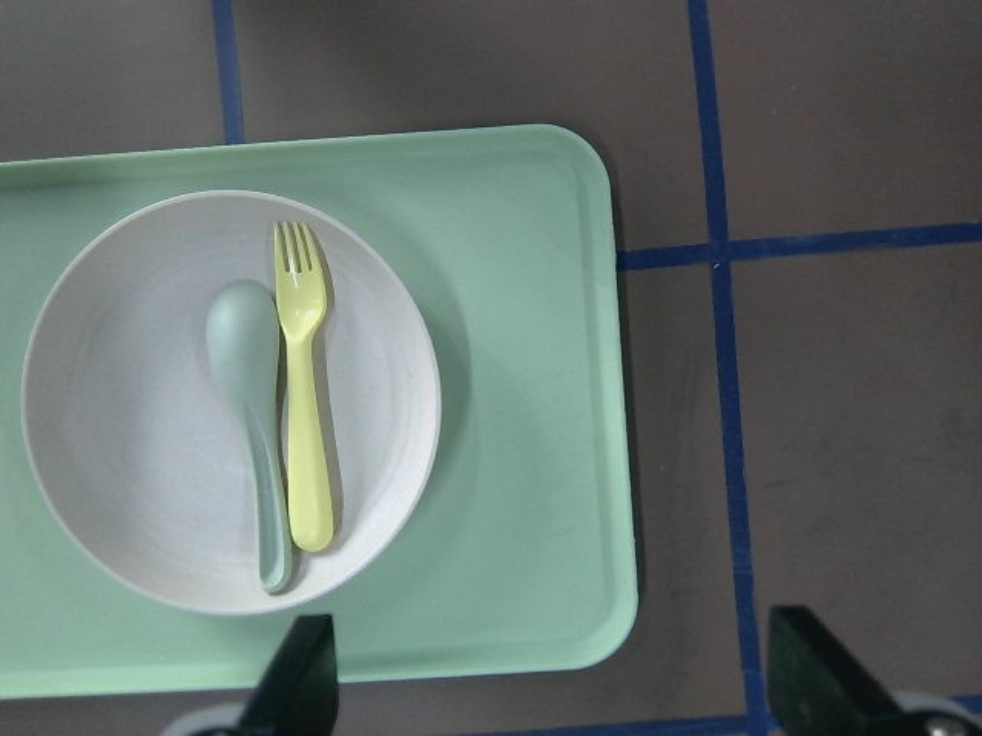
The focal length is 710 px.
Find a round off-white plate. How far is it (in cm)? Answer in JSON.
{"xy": [138, 451], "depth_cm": 35.5}
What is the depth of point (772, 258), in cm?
35.6
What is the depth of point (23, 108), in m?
0.361
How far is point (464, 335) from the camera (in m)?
0.358
